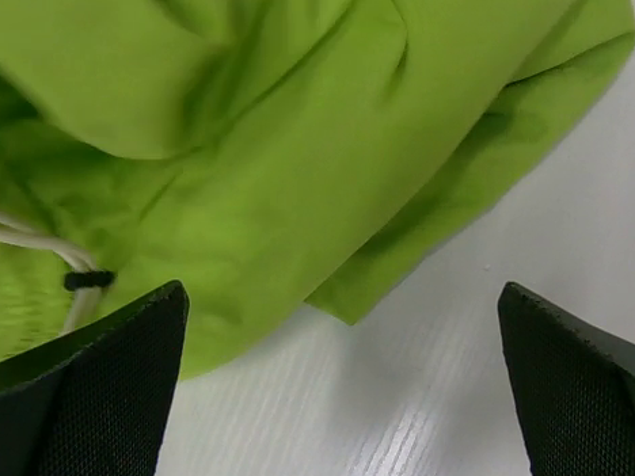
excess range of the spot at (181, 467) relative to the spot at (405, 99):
0.080 m
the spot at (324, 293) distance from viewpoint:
0.251 m
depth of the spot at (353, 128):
0.200 m
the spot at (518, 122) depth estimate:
0.234 m
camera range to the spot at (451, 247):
0.246 m
